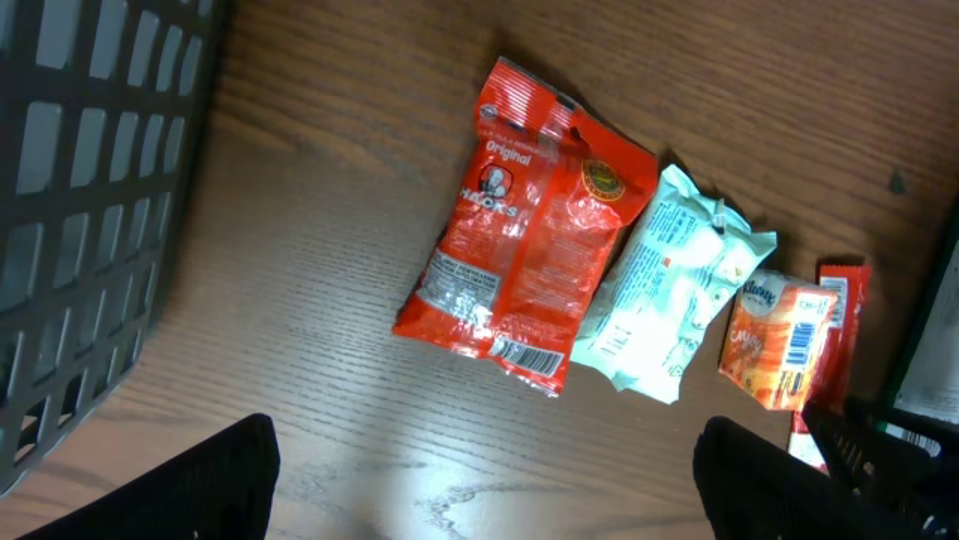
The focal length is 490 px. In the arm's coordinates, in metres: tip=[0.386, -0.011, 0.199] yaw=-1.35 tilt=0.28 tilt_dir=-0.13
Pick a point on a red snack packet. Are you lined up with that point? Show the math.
Red snack packet: at (833, 375)
Where the gripper would land: (448, 270)
Error right in the picture ≈ 0.255 m
Error up in the picture ≈ -0.076 m
Picture right, in the arm's axes = (cos(yaw), sin(yaw)) = (cos(-1.35), sin(-1.35)) = (0.219, -0.976)
Picture up, in the arm's axes = (-sin(yaw), cos(yaw)) = (0.976, 0.219)
Move = error right × picture right + error up × picture up = 0.255 × (0.219, -0.976) + (-0.076) × (0.976, 0.219) = (-0.018, -0.266) m
Target = tip + move = (0.386, -0.011) + (-0.018, -0.266) = (0.368, -0.277) m
Length of the move = √((-0.018)² + (-0.266)²) = 0.267 m
Lined up (within 0.02 m)? 0.267 ≥ 0.02, so no
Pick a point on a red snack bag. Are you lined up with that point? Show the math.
Red snack bag: at (561, 179)
Where the gripper would land: (448, 270)
Error right in the picture ≈ 0.058 m
Error up in the picture ≈ 0.049 m
Picture right, in the arm's axes = (cos(yaw), sin(yaw)) = (cos(-1.35), sin(-1.35)) = (0.219, -0.976)
Picture up, in the arm's axes = (-sin(yaw), cos(yaw)) = (0.976, 0.219)
Move = error right × picture right + error up × picture up = 0.058 × (0.219, -0.976) + 0.049 × (0.976, 0.219) = (0.061, -0.046) m
Target = tip + move = (0.386, -0.011) + (0.061, -0.046) = (0.447, -0.057) m
Length of the move = √(0.061² + (-0.046)²) = 0.076 m
Lined up (within 0.02 m)? 0.076 ≥ 0.02, so no
